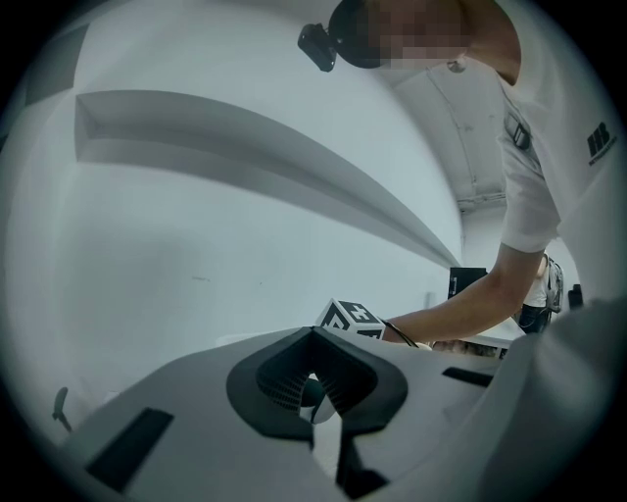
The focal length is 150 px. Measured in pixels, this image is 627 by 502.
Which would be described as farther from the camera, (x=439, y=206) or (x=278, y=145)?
(x=439, y=206)

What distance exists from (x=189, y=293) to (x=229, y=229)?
217 mm

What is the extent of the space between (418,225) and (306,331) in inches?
44.07

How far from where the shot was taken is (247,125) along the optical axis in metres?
0.327

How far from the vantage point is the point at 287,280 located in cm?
49.7

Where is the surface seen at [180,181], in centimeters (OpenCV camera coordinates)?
(-38.0, -19.8, 32.1)

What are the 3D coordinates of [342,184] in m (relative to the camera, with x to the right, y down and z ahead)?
(0.128, -0.283, 0.601)

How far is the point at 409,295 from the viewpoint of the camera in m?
1.027

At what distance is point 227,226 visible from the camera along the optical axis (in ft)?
1.311

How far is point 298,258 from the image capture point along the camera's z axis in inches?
20.53

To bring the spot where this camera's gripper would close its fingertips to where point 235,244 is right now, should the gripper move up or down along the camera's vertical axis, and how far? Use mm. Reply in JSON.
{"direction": "up", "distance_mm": 70}

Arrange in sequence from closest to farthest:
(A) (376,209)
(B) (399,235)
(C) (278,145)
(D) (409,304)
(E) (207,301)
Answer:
1. (E) (207,301)
2. (C) (278,145)
3. (A) (376,209)
4. (B) (399,235)
5. (D) (409,304)

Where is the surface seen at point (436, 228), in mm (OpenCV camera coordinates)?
(1057, -183, 1044)

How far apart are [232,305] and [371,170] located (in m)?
0.694

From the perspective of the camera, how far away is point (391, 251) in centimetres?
86.4

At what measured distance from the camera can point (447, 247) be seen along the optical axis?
1318 millimetres

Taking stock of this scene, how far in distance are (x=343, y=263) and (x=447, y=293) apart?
2718 mm

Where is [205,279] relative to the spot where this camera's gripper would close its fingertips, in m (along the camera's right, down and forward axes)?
(-0.312, 0.030, 0.252)

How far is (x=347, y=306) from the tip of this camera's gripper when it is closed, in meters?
0.129

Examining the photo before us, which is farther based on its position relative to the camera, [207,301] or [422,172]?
[422,172]

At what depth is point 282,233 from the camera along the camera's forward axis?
1.612ft

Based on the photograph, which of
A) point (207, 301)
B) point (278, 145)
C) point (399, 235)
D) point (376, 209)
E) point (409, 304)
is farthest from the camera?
point (409, 304)

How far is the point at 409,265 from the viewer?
3.322 feet

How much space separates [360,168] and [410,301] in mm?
1122

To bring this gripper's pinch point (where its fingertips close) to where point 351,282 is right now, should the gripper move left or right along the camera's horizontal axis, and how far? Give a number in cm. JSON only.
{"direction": "right", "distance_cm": 17.0}

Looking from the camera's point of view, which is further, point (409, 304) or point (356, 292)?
point (409, 304)

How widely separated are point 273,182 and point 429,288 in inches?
69.94
